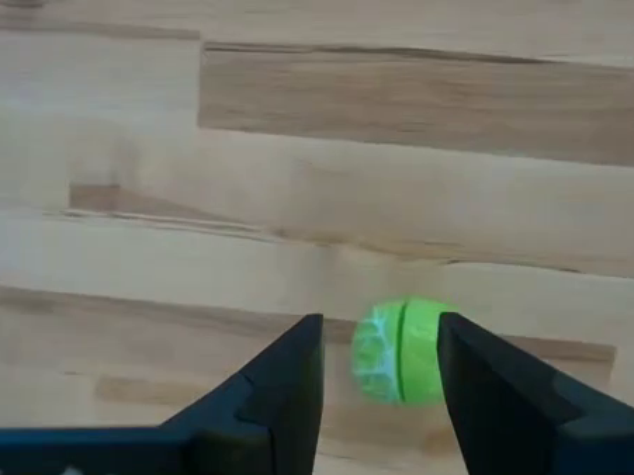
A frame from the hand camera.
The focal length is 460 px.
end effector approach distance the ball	6.9 cm
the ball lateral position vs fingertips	right by 1.1 cm
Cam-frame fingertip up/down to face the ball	down
